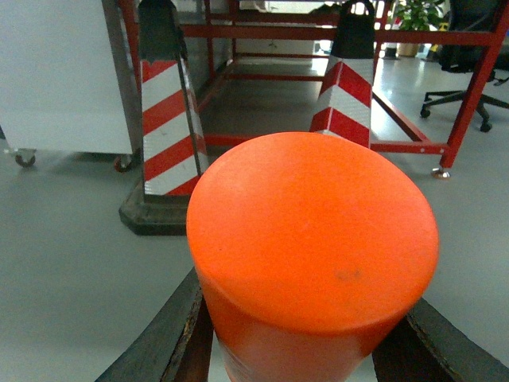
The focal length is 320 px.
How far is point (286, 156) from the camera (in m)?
0.067
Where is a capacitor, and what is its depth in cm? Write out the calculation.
Pixel: (312, 231)
Edge pixels: (192, 257), (438, 257)
Size in the image = 438 − 192 = 246 px
Actual size ≈ 4.8 cm
Depth = focal length × actual size / size in the image = 320 × 4.8 / 246 = 6.2 cm
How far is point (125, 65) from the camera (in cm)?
119.7
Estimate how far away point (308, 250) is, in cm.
5.9
